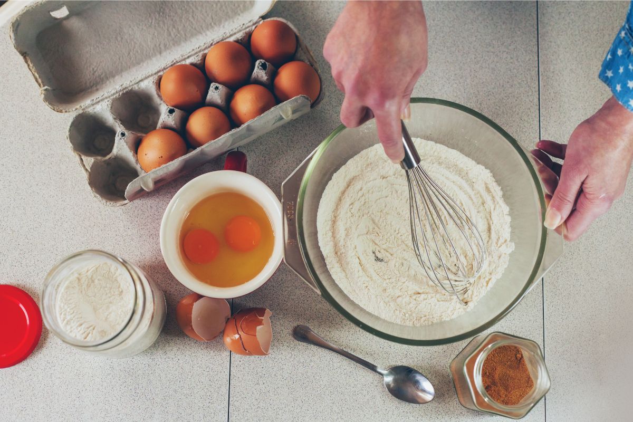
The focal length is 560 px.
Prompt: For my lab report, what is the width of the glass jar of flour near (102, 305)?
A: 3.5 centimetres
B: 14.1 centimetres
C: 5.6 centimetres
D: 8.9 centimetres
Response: D

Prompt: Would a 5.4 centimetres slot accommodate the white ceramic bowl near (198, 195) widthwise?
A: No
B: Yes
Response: A

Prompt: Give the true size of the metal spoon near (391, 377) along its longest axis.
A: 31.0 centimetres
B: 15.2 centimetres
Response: B

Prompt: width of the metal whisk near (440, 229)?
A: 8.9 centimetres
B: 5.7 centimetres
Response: B

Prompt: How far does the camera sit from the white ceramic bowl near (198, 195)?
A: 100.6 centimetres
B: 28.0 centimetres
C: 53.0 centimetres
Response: C

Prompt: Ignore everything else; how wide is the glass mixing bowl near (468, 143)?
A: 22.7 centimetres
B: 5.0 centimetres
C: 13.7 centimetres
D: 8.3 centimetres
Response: A

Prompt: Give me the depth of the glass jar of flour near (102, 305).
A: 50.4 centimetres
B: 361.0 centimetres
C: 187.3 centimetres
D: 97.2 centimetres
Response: A

